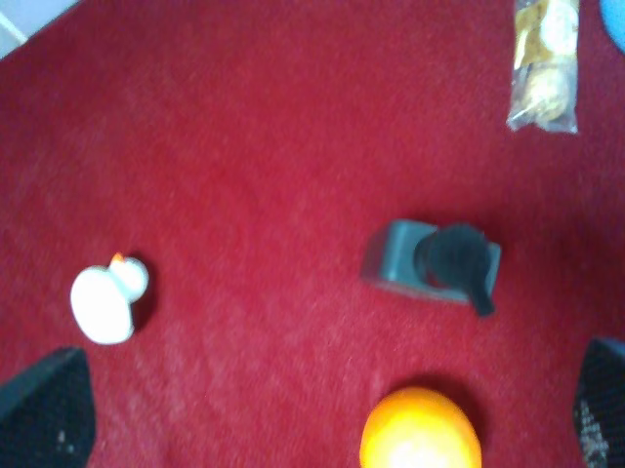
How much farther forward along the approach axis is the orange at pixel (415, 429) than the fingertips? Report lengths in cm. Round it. About 18cm.
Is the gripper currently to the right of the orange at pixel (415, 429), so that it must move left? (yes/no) No.
